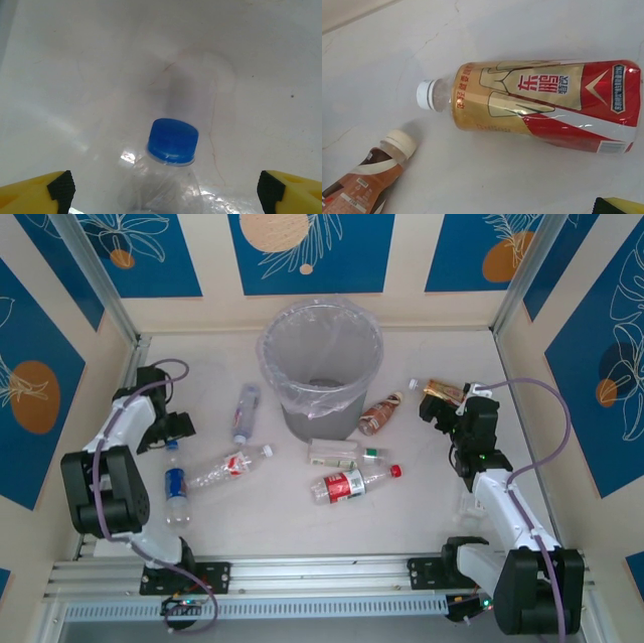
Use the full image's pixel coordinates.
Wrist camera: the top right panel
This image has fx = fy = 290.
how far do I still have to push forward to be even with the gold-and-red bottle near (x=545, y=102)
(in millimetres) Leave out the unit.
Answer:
124
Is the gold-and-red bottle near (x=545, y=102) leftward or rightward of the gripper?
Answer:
right
